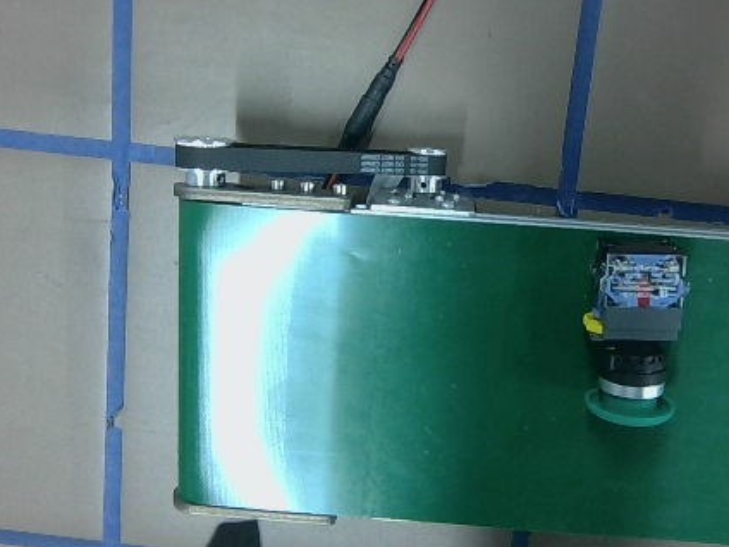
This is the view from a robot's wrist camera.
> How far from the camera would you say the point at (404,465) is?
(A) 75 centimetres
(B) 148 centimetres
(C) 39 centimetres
(C)
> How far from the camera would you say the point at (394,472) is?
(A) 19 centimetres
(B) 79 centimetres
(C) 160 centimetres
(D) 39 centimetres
(D)
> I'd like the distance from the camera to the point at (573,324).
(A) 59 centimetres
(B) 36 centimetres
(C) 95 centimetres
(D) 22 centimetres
(B)
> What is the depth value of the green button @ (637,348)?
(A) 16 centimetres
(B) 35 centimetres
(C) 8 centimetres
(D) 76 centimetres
(B)
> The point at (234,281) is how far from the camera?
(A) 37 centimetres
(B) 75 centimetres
(A)
